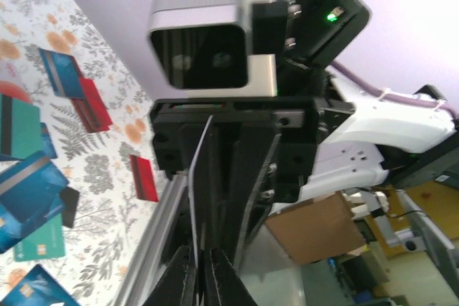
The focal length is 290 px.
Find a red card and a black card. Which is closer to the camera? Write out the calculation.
Red card: at (146, 192), depth ≈ 49.4 cm
Black card: at (70, 194), depth ≈ 36.5 cm
Depths: 36.5 < 49.4
Closer to the camera: black card
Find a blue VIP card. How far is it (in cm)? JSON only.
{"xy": [36, 299], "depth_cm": 27.8}
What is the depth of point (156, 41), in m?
0.119
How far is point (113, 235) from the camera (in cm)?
39.3
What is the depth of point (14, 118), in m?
0.348
